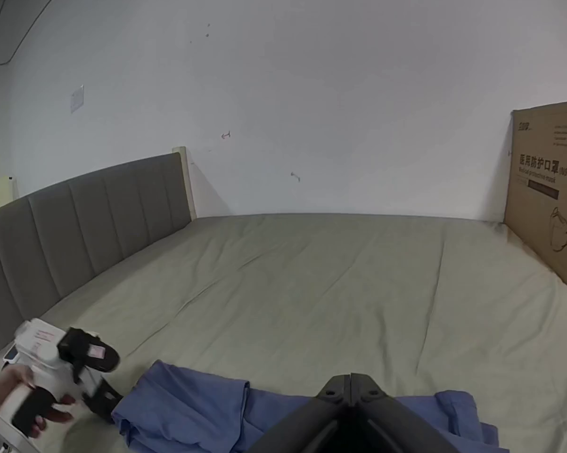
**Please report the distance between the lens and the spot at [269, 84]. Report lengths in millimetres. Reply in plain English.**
Around 1105 millimeters.

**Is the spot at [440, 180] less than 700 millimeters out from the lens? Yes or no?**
No

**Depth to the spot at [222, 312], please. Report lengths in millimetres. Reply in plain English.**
It's roughly 520 millimeters from the lens.

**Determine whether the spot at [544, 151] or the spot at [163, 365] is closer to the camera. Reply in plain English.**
The spot at [163, 365] sits closer.

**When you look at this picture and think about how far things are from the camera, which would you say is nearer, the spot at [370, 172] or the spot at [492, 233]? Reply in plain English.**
The spot at [492, 233] is in front.

